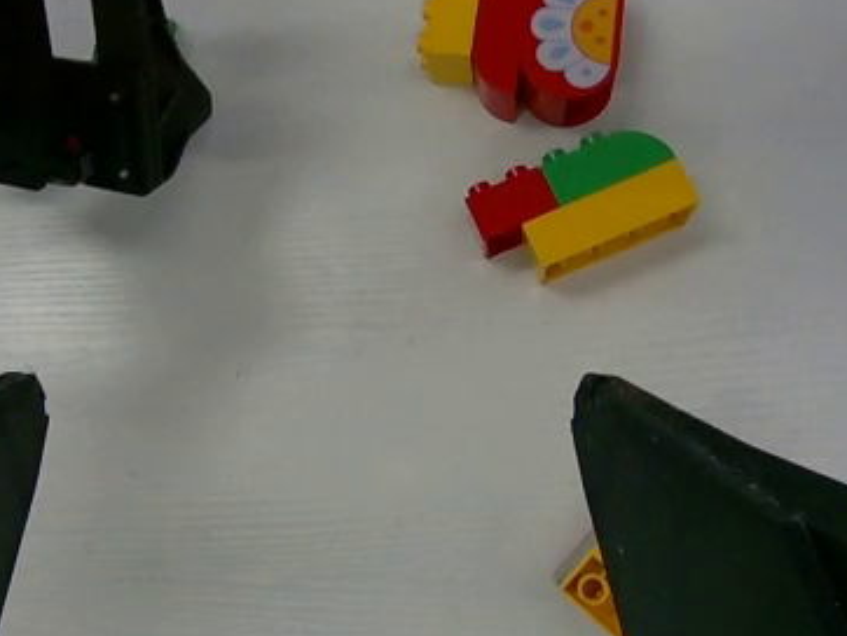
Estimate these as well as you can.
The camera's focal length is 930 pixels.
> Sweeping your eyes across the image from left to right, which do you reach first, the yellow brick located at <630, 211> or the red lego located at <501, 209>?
the red lego
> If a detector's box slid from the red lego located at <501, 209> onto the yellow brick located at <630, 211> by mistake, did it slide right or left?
right
